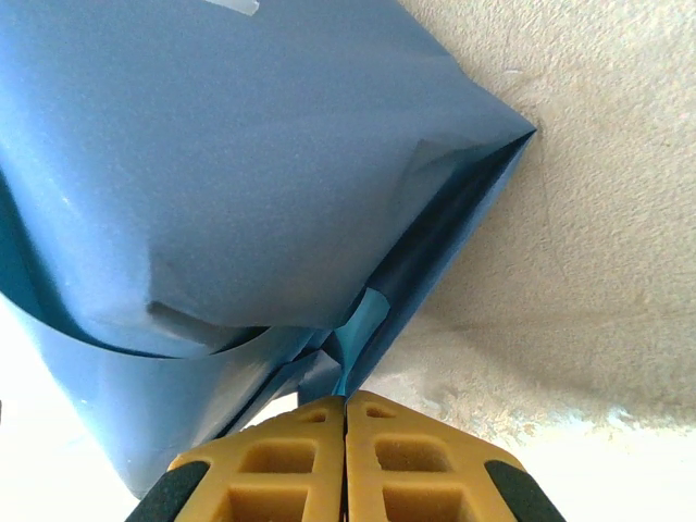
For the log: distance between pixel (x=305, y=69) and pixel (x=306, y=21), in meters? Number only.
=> 0.012
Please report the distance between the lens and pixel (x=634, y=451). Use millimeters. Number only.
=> 86
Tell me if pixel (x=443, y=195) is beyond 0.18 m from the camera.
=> No.
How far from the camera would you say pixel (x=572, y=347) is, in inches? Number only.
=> 3.5
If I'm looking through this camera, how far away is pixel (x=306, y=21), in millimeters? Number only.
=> 70
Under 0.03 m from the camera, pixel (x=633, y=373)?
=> No.
